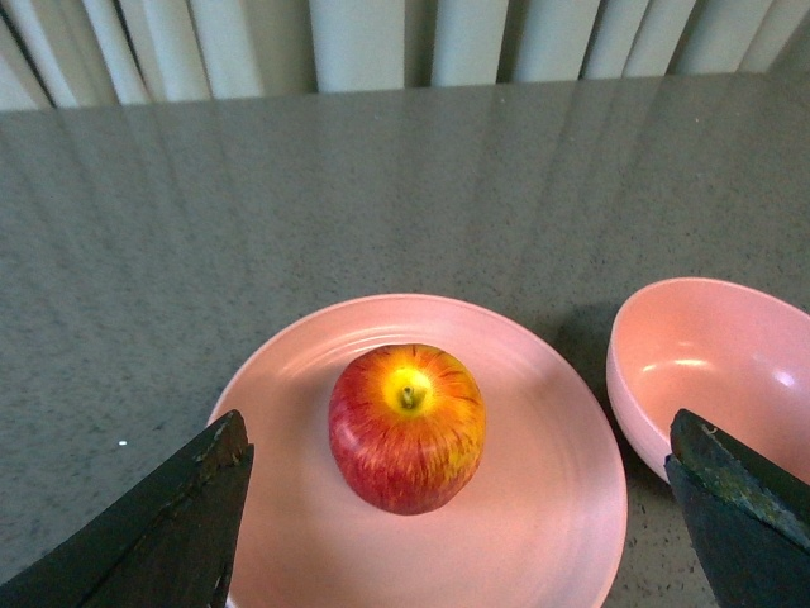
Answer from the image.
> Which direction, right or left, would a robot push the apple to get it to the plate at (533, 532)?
Right
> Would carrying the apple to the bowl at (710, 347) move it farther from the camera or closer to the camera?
Farther
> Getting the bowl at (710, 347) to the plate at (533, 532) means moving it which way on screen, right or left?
Left
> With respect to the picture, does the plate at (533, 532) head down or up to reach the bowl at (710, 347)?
Up
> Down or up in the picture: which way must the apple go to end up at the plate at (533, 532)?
Down
